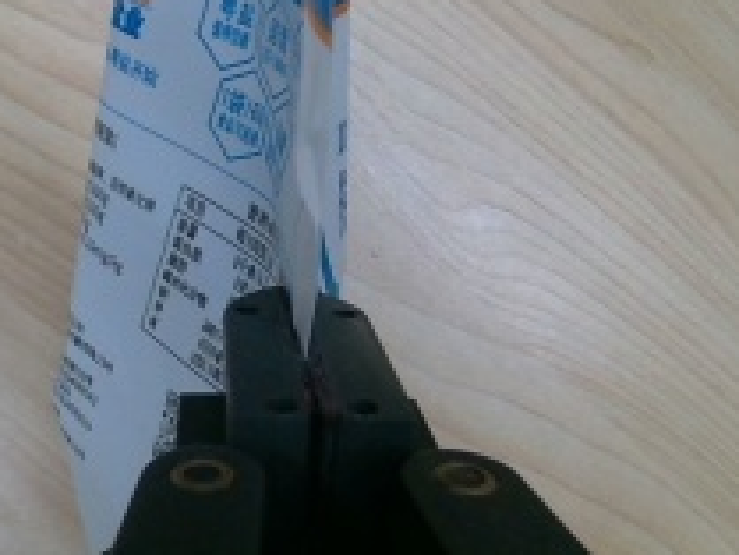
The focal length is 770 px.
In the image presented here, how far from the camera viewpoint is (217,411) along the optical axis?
9.3 centimetres

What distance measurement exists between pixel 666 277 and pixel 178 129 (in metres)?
0.185

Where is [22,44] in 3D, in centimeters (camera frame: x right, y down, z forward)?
(-9.3, -6.3, 19.7)

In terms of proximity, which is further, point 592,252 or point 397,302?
point 592,252

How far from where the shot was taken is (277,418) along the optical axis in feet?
0.262

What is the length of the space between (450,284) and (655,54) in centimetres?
9.8

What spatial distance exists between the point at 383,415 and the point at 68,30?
0.167m

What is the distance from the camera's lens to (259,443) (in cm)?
8.0

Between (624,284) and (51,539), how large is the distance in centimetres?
19.1

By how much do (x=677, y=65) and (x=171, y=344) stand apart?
0.195 metres

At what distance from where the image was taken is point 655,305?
0.265 metres

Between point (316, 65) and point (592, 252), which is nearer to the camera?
point (316, 65)

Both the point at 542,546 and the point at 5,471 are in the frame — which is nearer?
the point at 542,546

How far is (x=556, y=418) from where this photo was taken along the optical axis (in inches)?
9.95

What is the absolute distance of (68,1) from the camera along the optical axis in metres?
0.201

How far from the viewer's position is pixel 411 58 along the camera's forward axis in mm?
236

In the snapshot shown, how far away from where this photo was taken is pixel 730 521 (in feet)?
0.903

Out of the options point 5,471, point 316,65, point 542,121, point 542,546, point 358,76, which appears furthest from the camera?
point 542,121

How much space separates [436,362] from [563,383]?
43 millimetres

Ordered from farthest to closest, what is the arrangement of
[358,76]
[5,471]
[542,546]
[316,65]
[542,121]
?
1. [542,121]
2. [358,76]
3. [5,471]
4. [316,65]
5. [542,546]

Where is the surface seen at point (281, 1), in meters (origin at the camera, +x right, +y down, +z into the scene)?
(-0.014, -0.041, 0.117)

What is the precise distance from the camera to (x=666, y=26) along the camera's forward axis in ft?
0.869

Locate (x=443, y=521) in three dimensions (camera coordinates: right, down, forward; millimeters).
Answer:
(6, 21, 69)
